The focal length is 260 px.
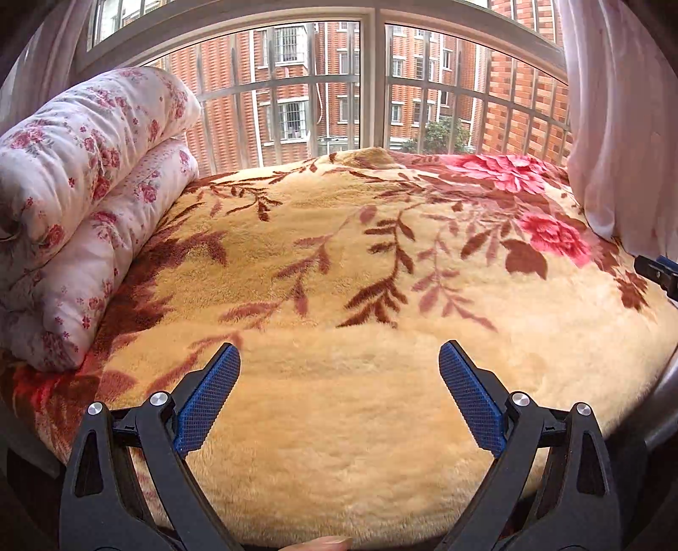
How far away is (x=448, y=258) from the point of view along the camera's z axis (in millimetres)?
330

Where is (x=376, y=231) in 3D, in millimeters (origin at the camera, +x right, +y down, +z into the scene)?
(50, -62, 360)

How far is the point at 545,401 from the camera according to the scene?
145mm

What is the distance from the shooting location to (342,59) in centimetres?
54.3

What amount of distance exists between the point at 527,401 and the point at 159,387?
0.23 meters

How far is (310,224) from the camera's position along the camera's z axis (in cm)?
36.9

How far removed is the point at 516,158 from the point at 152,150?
963mm

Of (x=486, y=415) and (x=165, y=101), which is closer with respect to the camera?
(x=486, y=415)

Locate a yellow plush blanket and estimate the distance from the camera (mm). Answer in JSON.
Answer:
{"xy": [339, 424], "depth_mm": 156}

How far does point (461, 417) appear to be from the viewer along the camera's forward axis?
153mm

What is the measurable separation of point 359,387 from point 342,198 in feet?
1.13

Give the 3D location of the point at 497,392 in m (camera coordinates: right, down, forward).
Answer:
(0.056, 0.042, 0.075)

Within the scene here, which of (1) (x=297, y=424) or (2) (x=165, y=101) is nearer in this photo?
(1) (x=297, y=424)

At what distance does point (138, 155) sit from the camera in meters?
0.29

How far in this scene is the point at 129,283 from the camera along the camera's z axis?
0.918 feet

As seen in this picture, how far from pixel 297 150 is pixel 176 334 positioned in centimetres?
66.3

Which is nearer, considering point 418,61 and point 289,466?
point 289,466

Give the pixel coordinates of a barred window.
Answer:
(373, 85)

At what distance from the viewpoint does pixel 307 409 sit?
0.16 m
